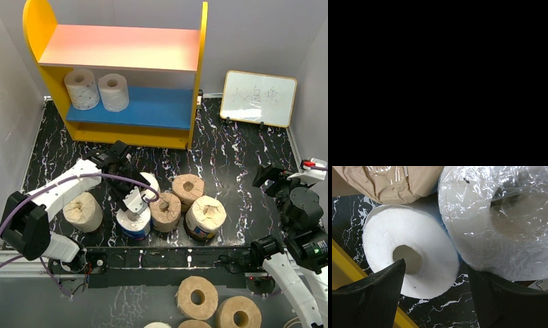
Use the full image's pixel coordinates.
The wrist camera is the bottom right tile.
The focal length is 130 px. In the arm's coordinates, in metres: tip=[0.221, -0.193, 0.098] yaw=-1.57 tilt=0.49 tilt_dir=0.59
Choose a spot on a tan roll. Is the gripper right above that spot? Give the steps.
Tan roll: pixel (390, 183)
Going straight down, the gripper lands at: (435, 264)
Error right in the image ≈ -0.023 m
Error up in the image ≈ 0.082 m
Image right, in the arm's axes = (cos(yaw), sin(yaw)) = (cos(-1.57), sin(-1.57)) = (0.001, -1.000)
Image up, in the arm's axes = (-sin(yaw), cos(yaw)) = (1.000, 0.001)
Move = error right · image right + error up · image up = -0.023 · (0.001, -1.000) + 0.082 · (1.000, 0.001) = (0.082, 0.023) m
New position = tip + move = (0.221, -0.193) + (0.082, 0.023) = (0.303, -0.170) m
Distance to move = √(0.082² + 0.023²) = 0.085 m
Lined up (within 0.02 m)? 0.085 ≥ 0.02, so no
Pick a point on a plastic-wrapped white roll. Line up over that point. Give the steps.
Plastic-wrapped white roll: pixel (494, 223)
Going straight down, the gripper lands at: (435, 264)
Error right in the image ≈ 0.049 m
Error up in the image ≈ 0.060 m
Image right, in the arm's axes = (cos(yaw), sin(yaw)) = (cos(-1.57), sin(-1.57)) = (0.001, -1.000)
Image up, in the arm's axes = (-sin(yaw), cos(yaw)) = (1.000, 0.001)
Move = error right · image right + error up · image up = 0.049 · (0.001, -1.000) + 0.060 · (1.000, 0.001) = (0.060, -0.049) m
New position = tip + move = (0.221, -0.193) + (0.060, -0.049) = (0.281, -0.242) m
Distance to move = √(0.060² + (-0.049)²) = 0.077 m
Lined up to begin with (within 0.02 m)? 0.077 ≥ 0.02, so no
